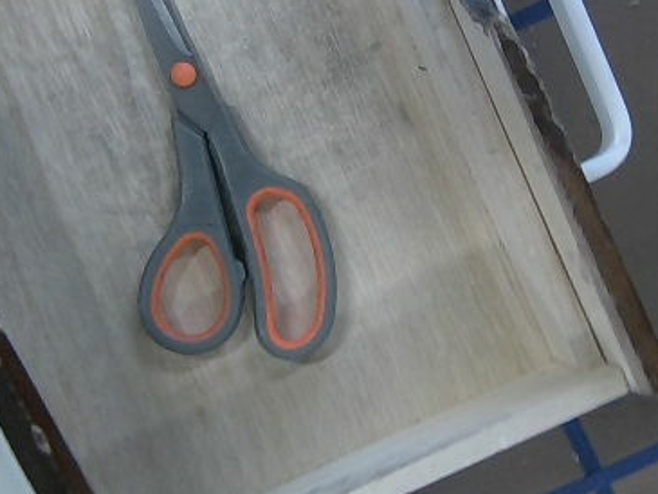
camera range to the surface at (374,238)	33.9 centimeters
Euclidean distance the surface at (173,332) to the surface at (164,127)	8.2 centimeters
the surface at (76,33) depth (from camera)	33.5 centimeters
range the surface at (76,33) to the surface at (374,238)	14.3 centimeters
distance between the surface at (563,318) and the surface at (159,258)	15.5 centimeters
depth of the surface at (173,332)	33.0 centimeters
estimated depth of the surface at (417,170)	33.9 centimeters
